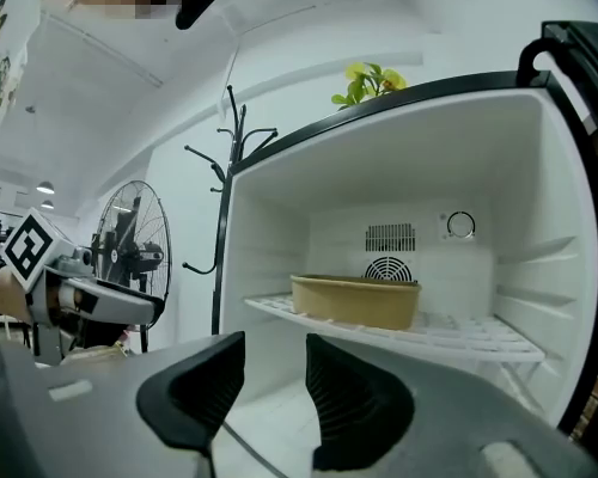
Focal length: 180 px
Query: How far is the tan container @ (357,300) to pixel (166,111)?
Result: approx. 230.0 centimetres
Query: How long would a straight line from pixel (268,151) to pixel (388,198) be?
Result: approx. 21.4 centimetres
Query: Report the depth difference of pixel (299,372) with respect to pixel (232,167).
Result: approx. 8.9 centimetres
Query: what depth is the tan container @ (357,300) at
Result: approx. 19.1 centimetres
